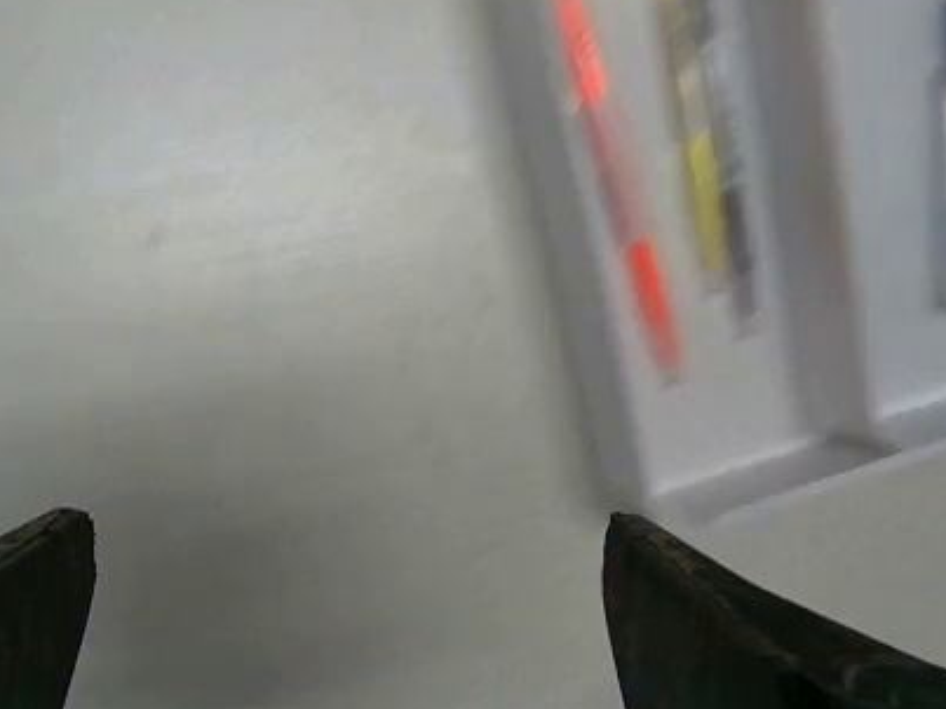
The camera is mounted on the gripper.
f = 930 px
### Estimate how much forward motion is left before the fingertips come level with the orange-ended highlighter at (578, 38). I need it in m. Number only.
0.198

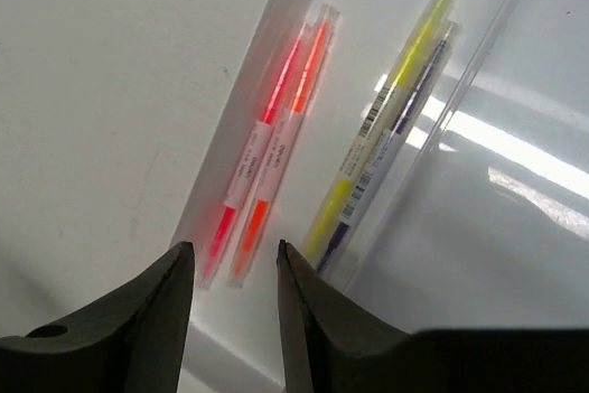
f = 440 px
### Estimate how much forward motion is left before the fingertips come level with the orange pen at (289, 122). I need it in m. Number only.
0.096

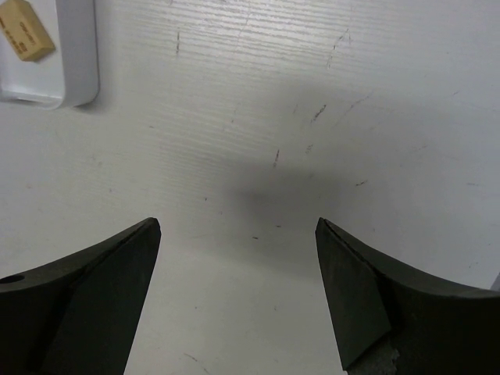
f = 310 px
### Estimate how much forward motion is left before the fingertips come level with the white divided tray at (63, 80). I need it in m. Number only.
0.090

